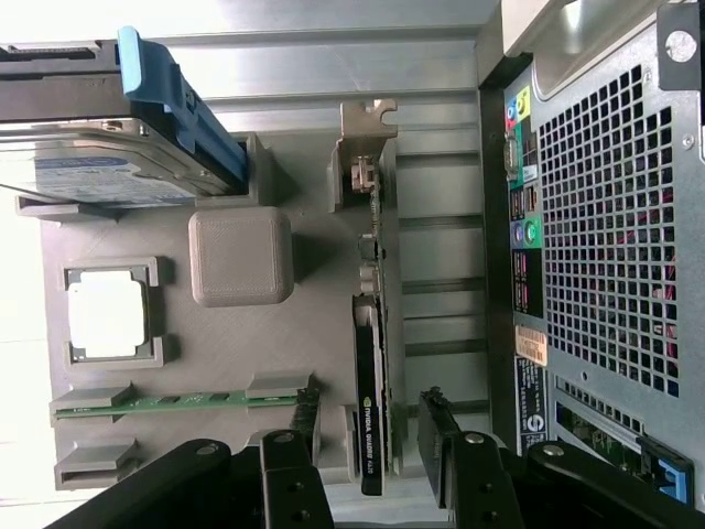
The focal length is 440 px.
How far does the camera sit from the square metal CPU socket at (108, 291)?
approximately 247mm
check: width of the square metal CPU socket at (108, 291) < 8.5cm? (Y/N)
Y
